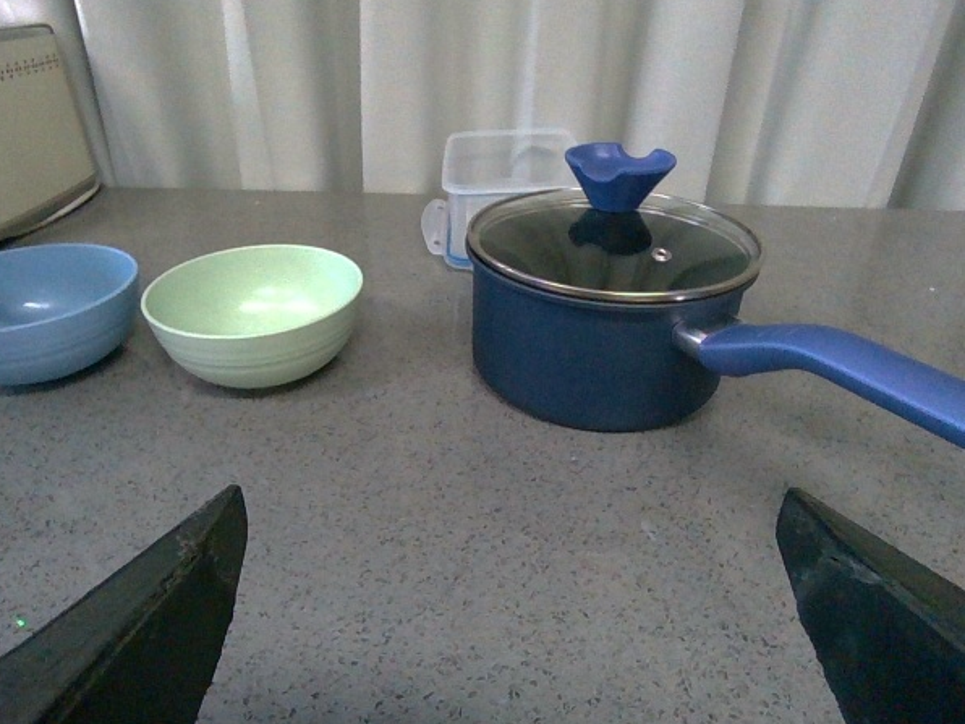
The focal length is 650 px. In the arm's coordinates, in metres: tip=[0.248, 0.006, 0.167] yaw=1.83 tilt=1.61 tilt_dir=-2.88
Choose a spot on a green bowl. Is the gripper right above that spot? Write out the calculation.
Green bowl: pixel (250, 318)
Going straight down, the gripper lands: below the picture
Error right in the picture ≈ -0.150 m
Error up in the picture ≈ 0.332 m
Picture right, in the arm's axes = (cos(yaw), sin(yaw)) = (cos(1.83), sin(1.83)) = (-0.256, 0.967)
Picture up, in the arm's axes = (-sin(yaw), cos(yaw)) = (-0.967, -0.256)
Move = error right × picture right + error up × picture up = -0.150 × (-0.256, 0.967) + 0.332 × (-0.967, -0.256) = (-0.283, -0.230) m
Target = tip + move = (0.248, 0.006) + (-0.283, -0.230) = (-0.035, -0.224) m
Length of the move = √((-0.283)² + (-0.230)²) = 0.365 m
Lined up (within 0.02 m)? 0.365 ≥ 0.02, so no
